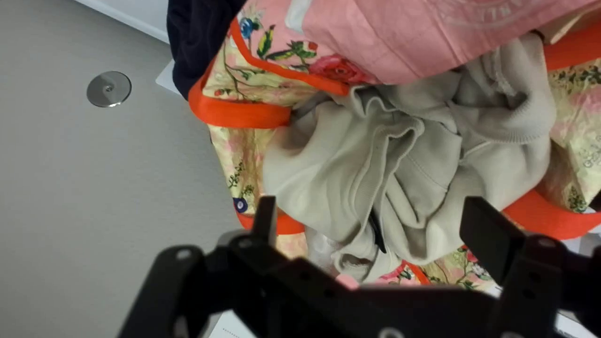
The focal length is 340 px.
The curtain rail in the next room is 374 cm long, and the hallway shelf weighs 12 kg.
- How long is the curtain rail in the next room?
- The curtain rail is 374 cm long.
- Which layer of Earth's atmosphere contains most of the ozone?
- The stratosphere
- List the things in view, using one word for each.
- Clothes, bag, gripper, disc
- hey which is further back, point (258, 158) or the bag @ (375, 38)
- The more distant is point (258, 158).
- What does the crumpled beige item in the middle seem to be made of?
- It seems to be made of soft fabric.
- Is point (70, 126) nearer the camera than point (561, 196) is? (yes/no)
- No
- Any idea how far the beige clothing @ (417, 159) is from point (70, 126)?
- Around 79.8 cm.
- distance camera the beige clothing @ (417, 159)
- That's 30.5 cm.
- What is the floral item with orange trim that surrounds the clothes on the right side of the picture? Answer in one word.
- Bag
